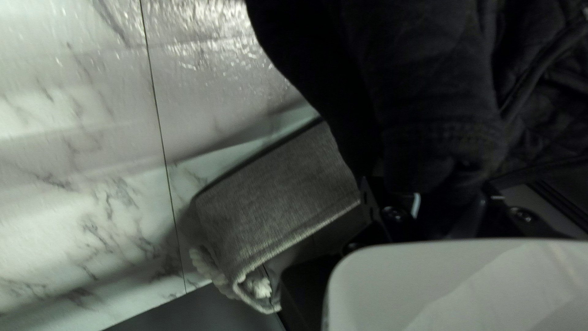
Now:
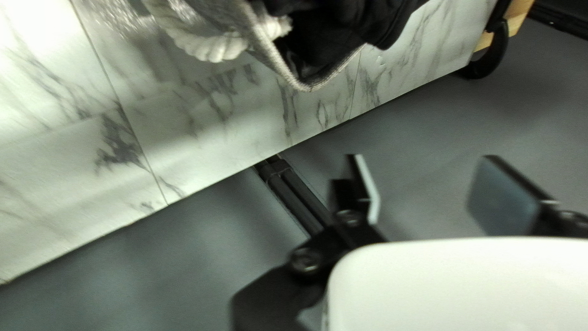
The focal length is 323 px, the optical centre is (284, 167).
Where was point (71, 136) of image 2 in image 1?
[144, 267]
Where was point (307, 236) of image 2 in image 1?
on the gripper
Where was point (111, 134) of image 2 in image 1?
[167, 263]
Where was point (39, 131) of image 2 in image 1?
[127, 268]
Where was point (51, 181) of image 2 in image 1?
[122, 291]
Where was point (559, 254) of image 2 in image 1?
on the gripper
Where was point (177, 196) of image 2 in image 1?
[195, 289]
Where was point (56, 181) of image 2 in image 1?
[124, 291]
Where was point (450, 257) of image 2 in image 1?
on the gripper
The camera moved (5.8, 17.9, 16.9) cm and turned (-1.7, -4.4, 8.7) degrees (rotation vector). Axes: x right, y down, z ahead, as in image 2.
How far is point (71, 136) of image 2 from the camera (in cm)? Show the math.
Match in image 1: (144, 267)
Lens distortion: small
Corrected for the turn = (144, 267) rotated by (1.7, 4.4, -8.7) degrees = (189, 271)
Disparity in y = 271 - 136 = 135 px
Pixels from centre = 271 - 167 = 104 px
Depth = (focal length × move down - pixels from centre × move ahead) / disparity = (323 × 17.9 - 104 × 16.9) / 135 = (5781.7 - 1757.6) / 135 = 4024.1 / 135 = 29.8 cm
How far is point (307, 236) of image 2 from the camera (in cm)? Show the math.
Match in image 1: it moves with the camera, so can't triangulate
Depth ≈ 10.4 cm
